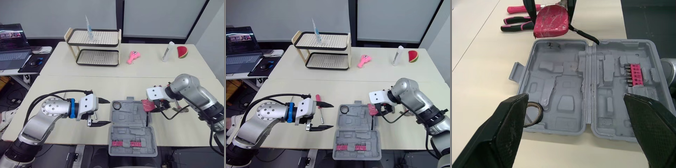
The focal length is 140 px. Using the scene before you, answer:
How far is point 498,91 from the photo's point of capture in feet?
0.87

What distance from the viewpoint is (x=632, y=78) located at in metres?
0.23

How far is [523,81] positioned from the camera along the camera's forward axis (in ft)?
0.83

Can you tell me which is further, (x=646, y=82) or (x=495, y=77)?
(x=495, y=77)

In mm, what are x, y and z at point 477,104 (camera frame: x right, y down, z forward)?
(-165, 37, 255)

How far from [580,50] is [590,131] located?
16.3 cm

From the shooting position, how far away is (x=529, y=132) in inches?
8.57

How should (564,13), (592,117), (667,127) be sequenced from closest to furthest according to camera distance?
(667,127)
(592,117)
(564,13)

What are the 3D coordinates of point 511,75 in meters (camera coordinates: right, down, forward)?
(-0.096, -0.017, 0.242)

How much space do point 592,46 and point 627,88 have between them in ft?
0.35

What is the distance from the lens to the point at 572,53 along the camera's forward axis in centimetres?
29.0

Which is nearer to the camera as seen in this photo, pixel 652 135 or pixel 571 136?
pixel 652 135

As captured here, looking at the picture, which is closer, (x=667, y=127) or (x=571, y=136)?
(x=667, y=127)

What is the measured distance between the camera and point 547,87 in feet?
0.81

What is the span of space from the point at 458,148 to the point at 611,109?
25.0 centimetres

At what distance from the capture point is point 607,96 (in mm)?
231

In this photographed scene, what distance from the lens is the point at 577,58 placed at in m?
0.28

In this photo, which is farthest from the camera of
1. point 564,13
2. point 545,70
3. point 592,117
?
point 545,70

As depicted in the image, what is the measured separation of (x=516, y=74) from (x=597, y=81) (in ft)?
0.48

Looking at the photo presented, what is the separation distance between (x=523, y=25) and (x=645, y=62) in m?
0.29

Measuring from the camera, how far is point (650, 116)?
72 mm

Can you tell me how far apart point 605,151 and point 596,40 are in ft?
0.65

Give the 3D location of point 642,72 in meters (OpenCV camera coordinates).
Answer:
(0.135, -0.022, 0.239)
